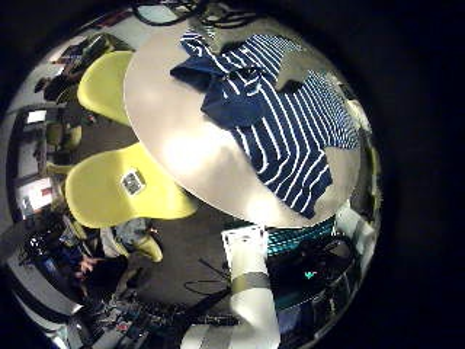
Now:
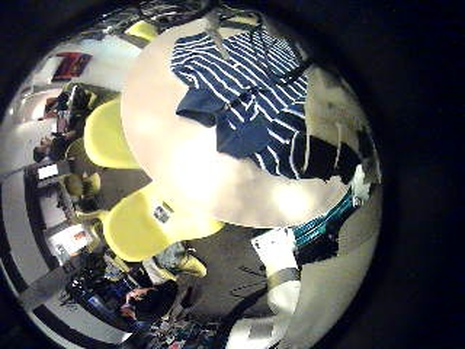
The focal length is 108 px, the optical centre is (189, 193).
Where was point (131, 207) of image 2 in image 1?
[101, 166]
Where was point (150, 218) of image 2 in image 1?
[118, 185]
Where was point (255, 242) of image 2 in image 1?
[224, 235]
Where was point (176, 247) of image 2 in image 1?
[138, 224]
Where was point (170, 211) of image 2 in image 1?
[142, 182]
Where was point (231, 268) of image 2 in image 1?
[190, 259]
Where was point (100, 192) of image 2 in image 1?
[78, 148]
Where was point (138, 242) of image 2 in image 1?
[99, 206]
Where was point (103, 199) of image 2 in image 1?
[79, 156]
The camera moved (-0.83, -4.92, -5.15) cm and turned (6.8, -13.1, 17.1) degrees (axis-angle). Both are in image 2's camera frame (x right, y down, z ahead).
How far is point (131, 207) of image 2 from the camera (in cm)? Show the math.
Match in image 1: (101, 166)
Lens distortion: too large to triangulate
Depth by eye ≈ 70.5 cm
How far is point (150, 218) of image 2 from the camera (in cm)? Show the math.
Match in image 1: (118, 185)
Lens distortion: too large to triangulate
Depth by eye ≈ 81.9 cm
